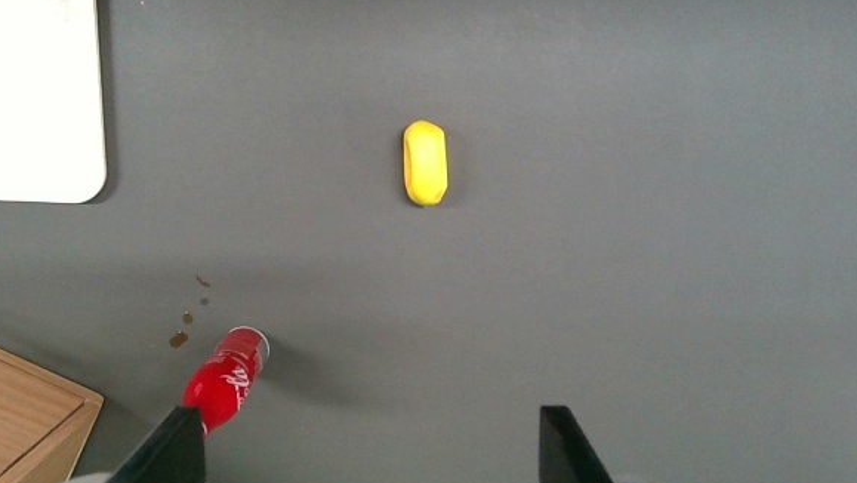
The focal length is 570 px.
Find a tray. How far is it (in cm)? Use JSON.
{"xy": [8, 60], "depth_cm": 56.6}
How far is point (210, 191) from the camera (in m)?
0.59
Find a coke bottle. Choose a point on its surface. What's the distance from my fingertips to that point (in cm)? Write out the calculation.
Where the fingertips would meet: pixel (365, 417), depth ≈ 15.5 cm
Coke bottle: pixel (225, 378), depth ≈ 51.5 cm
Forward = object depth − fingertip depth = 51.5 − 15.5 = 36.0 cm
Right of the fingertips ≈ -14.9 cm
Down from the fingertips ≈ 8.9 cm
Total distance = √(forward² + right² + down²) = √(36.0² + (-14.9)² + 8.9²) = 40.0 cm
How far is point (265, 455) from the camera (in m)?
0.66
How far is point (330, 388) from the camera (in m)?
0.64
